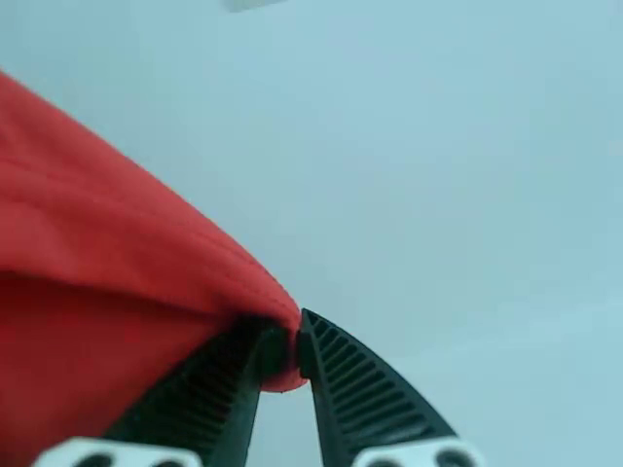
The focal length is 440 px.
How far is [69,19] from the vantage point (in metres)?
0.385

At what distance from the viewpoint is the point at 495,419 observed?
1.783ft

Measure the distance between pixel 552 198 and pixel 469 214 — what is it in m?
0.086

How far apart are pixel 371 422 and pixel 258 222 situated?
1.239 feet

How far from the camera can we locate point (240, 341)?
0.110m

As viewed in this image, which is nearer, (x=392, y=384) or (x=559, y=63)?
(x=392, y=384)

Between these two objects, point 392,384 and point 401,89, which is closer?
point 392,384

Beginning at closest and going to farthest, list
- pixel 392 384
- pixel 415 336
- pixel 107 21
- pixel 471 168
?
pixel 392 384, pixel 107 21, pixel 471 168, pixel 415 336

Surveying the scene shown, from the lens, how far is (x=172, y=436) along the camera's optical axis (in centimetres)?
7.8

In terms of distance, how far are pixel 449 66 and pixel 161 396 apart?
15.90 inches

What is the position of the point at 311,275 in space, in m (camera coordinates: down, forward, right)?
(0.045, 0.473, -0.011)

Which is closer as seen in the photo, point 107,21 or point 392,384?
point 392,384

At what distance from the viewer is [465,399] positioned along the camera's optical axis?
1.758 feet

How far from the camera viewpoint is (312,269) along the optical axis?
47.1cm

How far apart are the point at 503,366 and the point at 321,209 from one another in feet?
0.953

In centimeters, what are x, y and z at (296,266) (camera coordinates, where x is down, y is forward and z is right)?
(3.4, 46.9, -2.7)

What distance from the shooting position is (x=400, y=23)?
399 millimetres

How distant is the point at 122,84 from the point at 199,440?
1.337ft

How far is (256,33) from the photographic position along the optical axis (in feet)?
1.294

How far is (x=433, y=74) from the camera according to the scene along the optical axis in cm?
41.3

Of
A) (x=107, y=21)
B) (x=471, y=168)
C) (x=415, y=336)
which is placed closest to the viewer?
(x=107, y=21)

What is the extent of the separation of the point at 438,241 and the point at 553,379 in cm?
23.4

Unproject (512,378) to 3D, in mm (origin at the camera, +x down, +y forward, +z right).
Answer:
(173, 527, 229)
